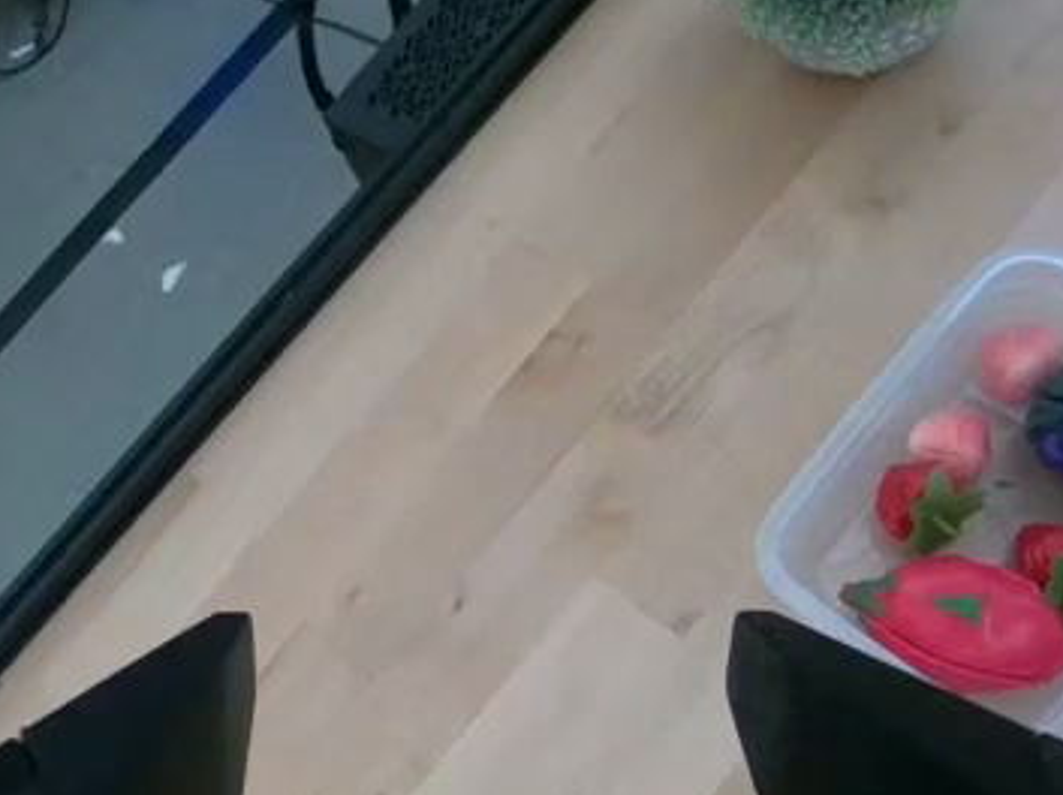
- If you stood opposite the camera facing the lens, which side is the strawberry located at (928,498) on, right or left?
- left
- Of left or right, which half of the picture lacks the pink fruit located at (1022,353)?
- left
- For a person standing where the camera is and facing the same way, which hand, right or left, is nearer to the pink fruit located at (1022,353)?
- right
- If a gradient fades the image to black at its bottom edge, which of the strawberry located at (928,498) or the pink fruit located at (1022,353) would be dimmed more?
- the strawberry
